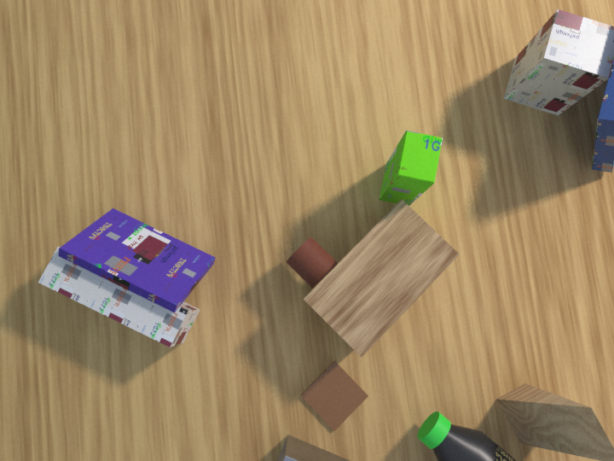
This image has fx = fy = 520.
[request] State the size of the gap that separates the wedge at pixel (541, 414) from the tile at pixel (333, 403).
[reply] 4.8 inches.
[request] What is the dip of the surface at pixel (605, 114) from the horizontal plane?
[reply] 28 deg.
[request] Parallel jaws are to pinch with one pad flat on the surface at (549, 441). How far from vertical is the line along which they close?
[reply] 74 deg.
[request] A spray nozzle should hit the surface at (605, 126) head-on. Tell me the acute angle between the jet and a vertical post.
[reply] 90 deg.
